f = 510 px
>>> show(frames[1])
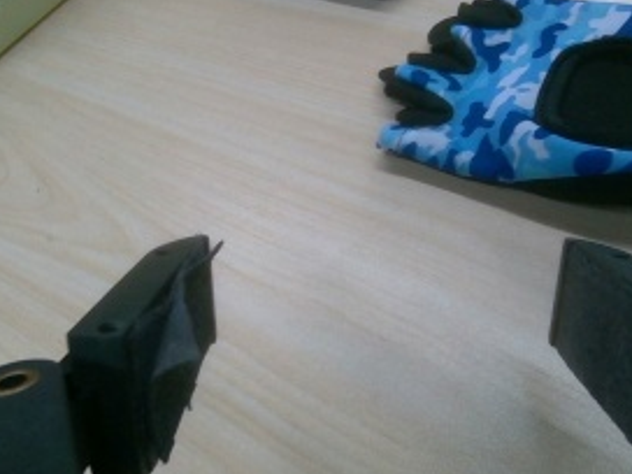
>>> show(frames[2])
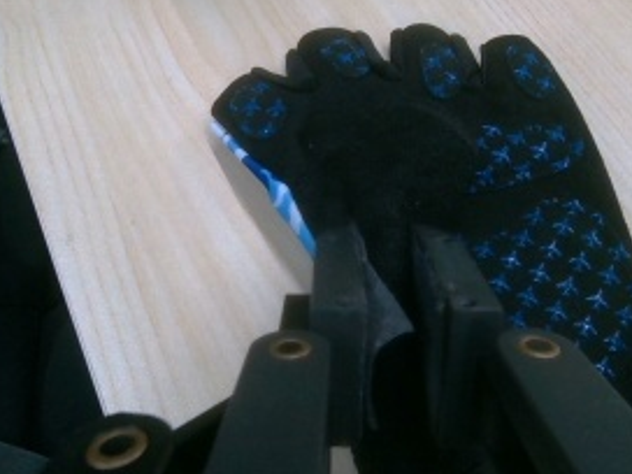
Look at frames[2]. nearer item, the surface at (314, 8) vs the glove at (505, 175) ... the glove at (505, 175)
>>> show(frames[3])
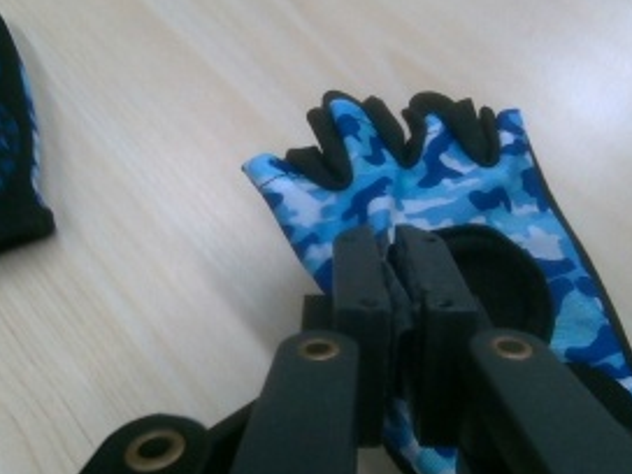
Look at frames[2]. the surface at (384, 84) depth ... 112 millimeters
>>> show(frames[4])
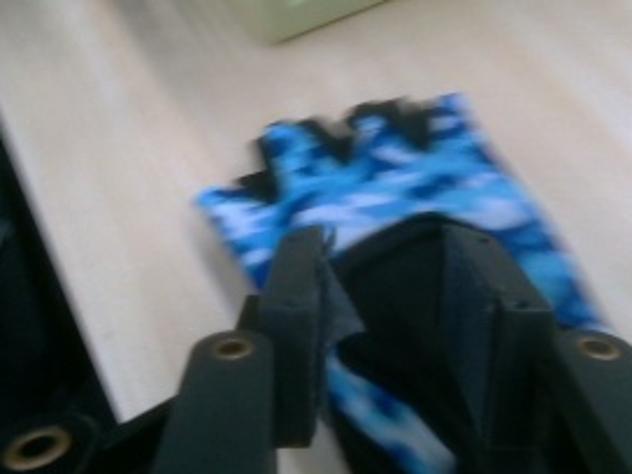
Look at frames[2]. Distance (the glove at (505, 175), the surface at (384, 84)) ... 33 millimeters
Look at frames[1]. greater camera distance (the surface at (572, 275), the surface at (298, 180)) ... the surface at (298, 180)
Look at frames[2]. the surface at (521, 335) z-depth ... 71 millimeters
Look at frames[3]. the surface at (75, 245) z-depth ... 159 millimeters
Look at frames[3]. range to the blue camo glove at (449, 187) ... 129 millimeters
